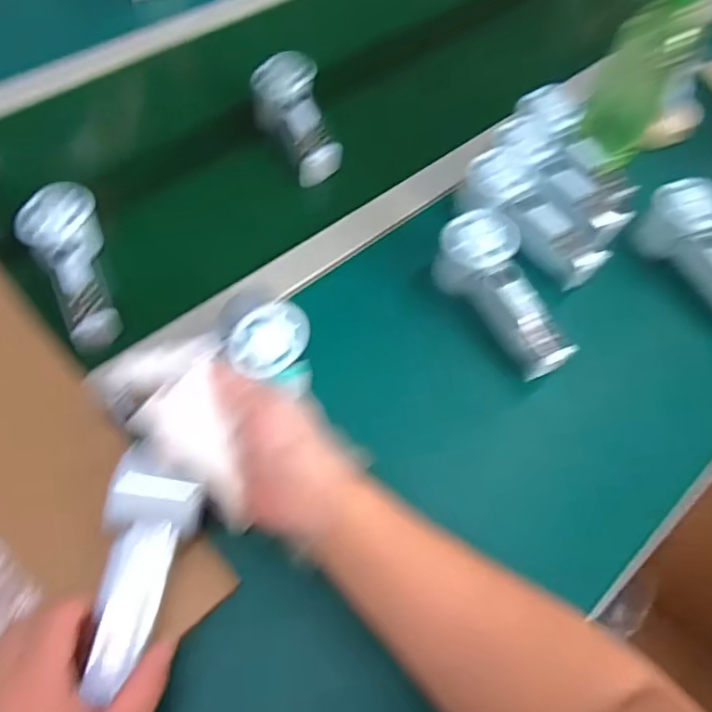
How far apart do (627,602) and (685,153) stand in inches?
28.83

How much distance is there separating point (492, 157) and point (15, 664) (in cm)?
54.5

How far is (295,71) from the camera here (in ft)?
2.112

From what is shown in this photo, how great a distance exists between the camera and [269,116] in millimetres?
661

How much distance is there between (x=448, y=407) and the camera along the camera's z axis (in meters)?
0.652

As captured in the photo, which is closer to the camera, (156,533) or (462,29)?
(156,533)

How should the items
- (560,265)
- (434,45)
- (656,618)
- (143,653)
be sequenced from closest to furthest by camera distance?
(143,653)
(560,265)
(656,618)
(434,45)

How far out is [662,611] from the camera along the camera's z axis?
4.149 ft

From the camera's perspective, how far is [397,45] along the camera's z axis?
4.688ft

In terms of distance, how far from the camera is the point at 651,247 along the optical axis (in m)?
0.603

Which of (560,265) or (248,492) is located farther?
(560,265)

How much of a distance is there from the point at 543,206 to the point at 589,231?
0.160 ft

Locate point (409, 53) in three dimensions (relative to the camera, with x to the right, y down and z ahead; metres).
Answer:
(0.125, -0.740, 1.433)

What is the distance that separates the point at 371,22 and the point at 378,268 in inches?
41.89

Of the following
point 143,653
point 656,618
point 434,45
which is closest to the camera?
point 143,653

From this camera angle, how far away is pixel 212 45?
1.408 metres

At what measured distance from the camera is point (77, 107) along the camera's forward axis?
4.054 ft

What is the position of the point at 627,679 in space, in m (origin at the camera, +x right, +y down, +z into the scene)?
(0.151, 0.181, 0.352)

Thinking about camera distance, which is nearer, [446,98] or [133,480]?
[133,480]

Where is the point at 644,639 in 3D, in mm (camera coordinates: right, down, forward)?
(583, 577, 1281)

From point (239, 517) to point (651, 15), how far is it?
57.1 centimetres

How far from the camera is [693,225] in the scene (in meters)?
0.572

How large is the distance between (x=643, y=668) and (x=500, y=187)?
1.318 feet
